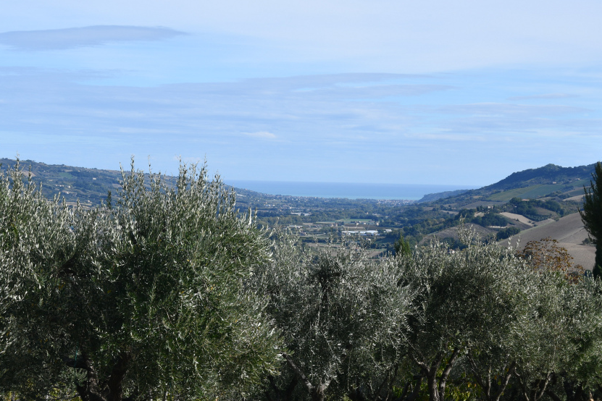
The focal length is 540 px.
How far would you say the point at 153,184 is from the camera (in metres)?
12.8

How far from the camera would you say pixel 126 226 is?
11891mm

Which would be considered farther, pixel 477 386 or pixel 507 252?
pixel 477 386

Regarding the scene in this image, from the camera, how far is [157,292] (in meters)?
11.2

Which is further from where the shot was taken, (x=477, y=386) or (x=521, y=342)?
(x=477, y=386)

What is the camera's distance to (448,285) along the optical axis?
66.5 ft

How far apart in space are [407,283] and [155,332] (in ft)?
38.5

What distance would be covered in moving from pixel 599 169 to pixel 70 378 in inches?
629

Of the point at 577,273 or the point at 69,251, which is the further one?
the point at 577,273

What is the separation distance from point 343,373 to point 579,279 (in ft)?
59.4

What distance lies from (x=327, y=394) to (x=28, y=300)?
43.1ft

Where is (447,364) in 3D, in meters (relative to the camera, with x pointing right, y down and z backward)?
(6.02, 6.76, -22.44)

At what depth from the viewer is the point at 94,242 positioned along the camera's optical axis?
1211 centimetres

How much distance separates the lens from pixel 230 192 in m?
13.3

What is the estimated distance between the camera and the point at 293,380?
22.5 m

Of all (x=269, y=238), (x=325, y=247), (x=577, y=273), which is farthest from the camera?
(x=577, y=273)

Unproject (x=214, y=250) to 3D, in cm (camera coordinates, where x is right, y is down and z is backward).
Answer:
(-193, 113, -1215)

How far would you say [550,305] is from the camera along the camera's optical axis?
23.6 meters

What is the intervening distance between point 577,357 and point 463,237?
9433mm

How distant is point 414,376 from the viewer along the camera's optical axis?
2459 cm

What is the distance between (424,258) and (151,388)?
12496 millimetres

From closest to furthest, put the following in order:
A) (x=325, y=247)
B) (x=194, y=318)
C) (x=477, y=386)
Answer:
(x=194, y=318) < (x=325, y=247) < (x=477, y=386)

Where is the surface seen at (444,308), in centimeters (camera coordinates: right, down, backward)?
(515, 389, -1958)
